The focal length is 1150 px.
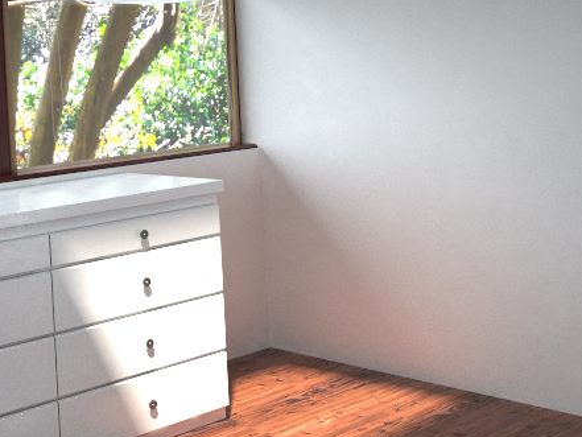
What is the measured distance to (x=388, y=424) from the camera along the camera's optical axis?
4.26 m

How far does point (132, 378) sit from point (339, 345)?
1.28m

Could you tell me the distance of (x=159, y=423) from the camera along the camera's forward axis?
4.09 metres

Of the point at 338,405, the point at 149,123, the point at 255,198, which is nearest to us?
the point at 338,405

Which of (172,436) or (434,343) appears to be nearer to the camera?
(172,436)

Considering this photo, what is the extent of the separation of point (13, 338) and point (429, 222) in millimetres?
1762

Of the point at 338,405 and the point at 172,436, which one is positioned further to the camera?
the point at 338,405

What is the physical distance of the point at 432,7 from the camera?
4451 mm

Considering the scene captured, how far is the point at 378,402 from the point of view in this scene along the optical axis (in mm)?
4516

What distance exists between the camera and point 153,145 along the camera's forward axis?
4908 millimetres

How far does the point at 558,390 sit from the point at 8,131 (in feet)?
7.36

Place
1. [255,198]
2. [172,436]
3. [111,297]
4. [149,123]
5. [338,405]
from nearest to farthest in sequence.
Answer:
1. [111,297]
2. [172,436]
3. [338,405]
4. [149,123]
5. [255,198]

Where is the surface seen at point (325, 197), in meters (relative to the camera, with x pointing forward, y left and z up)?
(4.98, -0.14, 0.09)

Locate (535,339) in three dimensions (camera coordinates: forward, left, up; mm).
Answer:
(4375, -882, -430)

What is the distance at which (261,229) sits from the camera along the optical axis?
524 cm

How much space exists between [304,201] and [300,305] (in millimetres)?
467

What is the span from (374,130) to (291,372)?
1.07 meters

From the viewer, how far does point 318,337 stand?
16.8 ft

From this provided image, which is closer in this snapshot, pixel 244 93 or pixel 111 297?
pixel 111 297

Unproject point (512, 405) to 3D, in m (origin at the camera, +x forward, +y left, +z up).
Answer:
(4.43, -0.80, -0.67)

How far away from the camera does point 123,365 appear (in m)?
3.96

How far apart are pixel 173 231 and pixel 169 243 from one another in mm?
48

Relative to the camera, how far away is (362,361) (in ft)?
16.3
